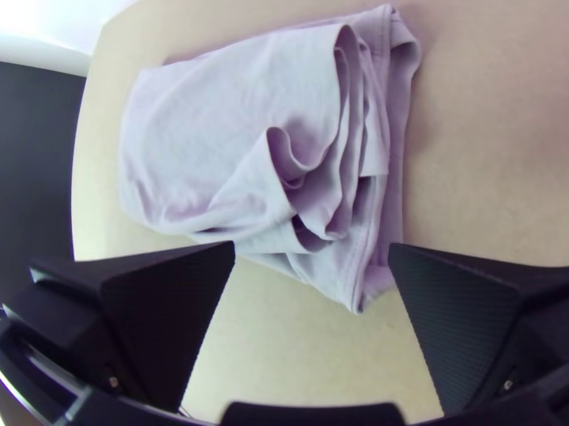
### Need the farther of the spot at pixel column 226, row 101 and the spot at pixel column 196, row 315 from the camera. Answer in JSON.
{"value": "spot at pixel column 226, row 101"}

### Work out how far the folded grey cloth T-shirt at column 226, row 119 is from the camera's viewpoint. Answer in millimetres. Answer in JSON.
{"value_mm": 192}

### What depth does the camera see the spot at pixel column 234, row 81 at in millimetres? Answer in JSON.
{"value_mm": 179}

### If I'm looking through this camera, how far away is the spot at pixel column 238, row 160 in millimetres? Answer in JSON.
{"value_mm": 199}

### The spot at pixel column 337, row 259 or the spot at pixel column 401, row 261: which one is farther away from the camera? Answer in JSON.
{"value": "spot at pixel column 337, row 259"}

### Determine whether the spot at pixel column 401, row 181 is positioned at a distance of less than 240 mm from the camera. Answer in JSON.
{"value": true}

